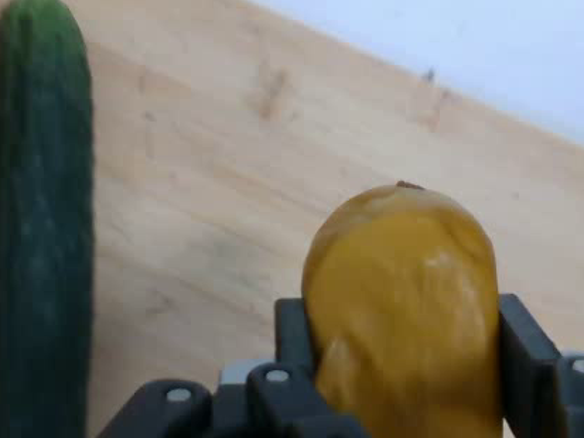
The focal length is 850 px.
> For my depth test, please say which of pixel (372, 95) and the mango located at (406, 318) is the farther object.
pixel (372, 95)
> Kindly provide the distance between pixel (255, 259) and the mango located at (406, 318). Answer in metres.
about 0.155 m
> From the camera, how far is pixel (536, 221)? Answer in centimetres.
about 34.2 cm
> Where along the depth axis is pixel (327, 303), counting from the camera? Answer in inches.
about 7.1 in
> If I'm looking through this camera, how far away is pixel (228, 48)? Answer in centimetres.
about 34.6 cm
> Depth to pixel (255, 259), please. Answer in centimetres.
about 32.4 cm
